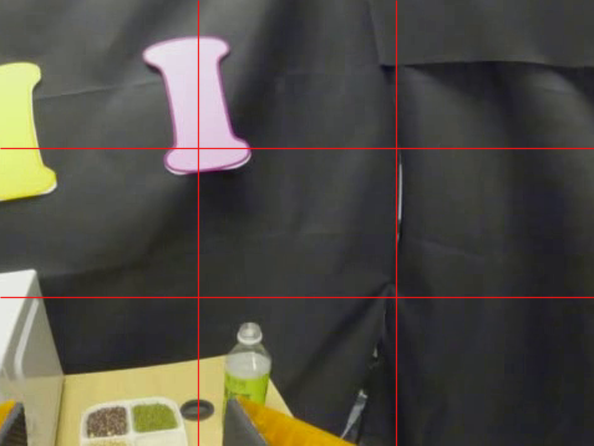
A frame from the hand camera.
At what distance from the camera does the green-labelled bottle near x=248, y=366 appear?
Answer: 46.3 cm
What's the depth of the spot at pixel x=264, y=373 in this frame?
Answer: 47.5 cm
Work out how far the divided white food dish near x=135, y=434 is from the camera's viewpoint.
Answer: 47.4 cm
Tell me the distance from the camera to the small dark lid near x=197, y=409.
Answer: 56.2 cm
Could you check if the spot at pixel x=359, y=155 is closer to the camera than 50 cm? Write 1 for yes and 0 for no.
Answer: 0
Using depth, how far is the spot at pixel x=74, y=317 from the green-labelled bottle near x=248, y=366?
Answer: 45.6 cm
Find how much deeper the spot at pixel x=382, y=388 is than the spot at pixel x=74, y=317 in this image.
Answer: 33.4 cm
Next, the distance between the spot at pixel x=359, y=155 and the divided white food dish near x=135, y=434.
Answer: 75.8 cm
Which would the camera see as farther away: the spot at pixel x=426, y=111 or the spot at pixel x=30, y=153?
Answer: The spot at pixel x=426, y=111
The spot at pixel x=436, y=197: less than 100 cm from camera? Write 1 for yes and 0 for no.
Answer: 1
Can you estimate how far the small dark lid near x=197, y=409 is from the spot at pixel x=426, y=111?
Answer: 78.9 cm
